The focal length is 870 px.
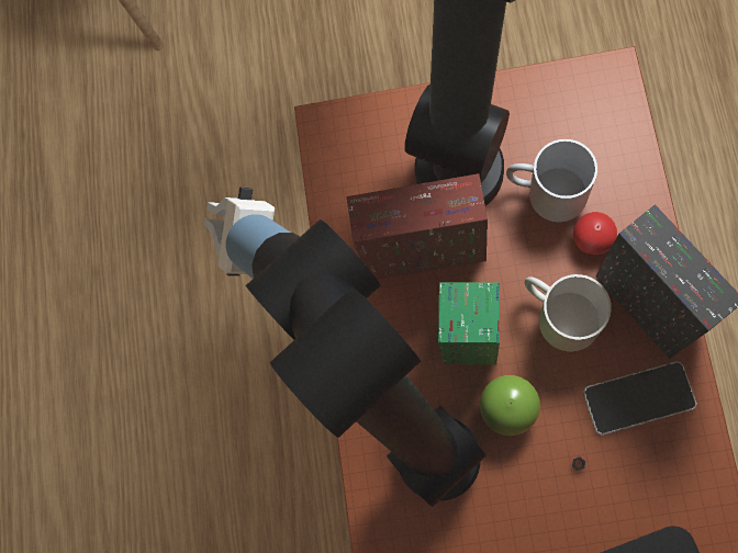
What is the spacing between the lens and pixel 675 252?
101.1cm

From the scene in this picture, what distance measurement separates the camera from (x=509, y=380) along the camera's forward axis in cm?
115.0

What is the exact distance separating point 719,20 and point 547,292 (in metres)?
1.314

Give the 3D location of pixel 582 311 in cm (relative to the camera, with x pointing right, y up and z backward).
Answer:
(30.1, -4.9, -121.8)

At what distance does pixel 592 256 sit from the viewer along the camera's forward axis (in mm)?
1239

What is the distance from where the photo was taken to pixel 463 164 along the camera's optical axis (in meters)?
1.112

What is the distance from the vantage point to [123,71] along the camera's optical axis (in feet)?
7.402

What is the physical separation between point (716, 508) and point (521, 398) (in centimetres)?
30.0

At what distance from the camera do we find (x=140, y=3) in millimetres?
2299

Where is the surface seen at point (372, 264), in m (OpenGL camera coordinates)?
(0.005, 0.016, -1.190)

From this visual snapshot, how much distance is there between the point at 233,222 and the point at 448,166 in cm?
33.1

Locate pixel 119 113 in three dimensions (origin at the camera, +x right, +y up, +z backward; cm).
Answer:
(-63.0, 41.2, -222.9)

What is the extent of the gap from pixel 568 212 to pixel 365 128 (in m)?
0.336

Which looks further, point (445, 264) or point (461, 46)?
point (445, 264)

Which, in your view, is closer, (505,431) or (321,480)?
(505,431)

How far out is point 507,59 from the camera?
2.136 m

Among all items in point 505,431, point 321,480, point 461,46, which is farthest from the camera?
point 321,480

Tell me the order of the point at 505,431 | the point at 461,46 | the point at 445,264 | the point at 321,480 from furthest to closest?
1. the point at 321,480
2. the point at 445,264
3. the point at 505,431
4. the point at 461,46

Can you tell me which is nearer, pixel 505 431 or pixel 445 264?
pixel 505 431

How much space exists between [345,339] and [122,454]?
1474 mm

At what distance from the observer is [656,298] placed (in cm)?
106.8

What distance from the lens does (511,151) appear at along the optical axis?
1292 millimetres

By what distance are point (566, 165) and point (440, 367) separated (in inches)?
13.56
